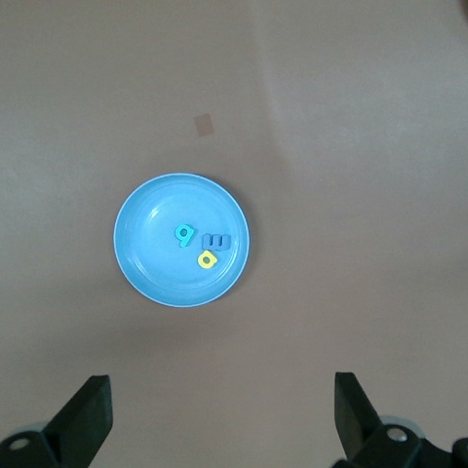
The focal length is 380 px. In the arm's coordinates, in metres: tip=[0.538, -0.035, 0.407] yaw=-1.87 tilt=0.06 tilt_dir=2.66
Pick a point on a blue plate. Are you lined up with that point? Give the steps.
Blue plate: at (153, 257)
Going straight down, the gripper lands at: (244, 241)
Gap right in the image ≈ -0.139 m
Gap up in the image ≈ -0.024 m
Image right, in the arm's axes = (cos(yaw), sin(yaw)) = (cos(-1.87), sin(-1.87)) = (-0.295, -0.956)
Image up, in the arm's axes = (-sin(yaw), cos(yaw)) = (0.956, -0.295)
Move = gap right · image right + gap up · image up = -0.139 · (-0.295, -0.956) + (-0.024) · (0.956, -0.295) = (0.018, 0.140) m
New position = tip + move = (0.538, -0.035) + (0.018, 0.140) = (0.556, 0.105) m
Distance to move = √(0.018² + 0.140²) = 0.141 m
Lined up (within 0.02 m)? 0.141 ≥ 0.02, so no
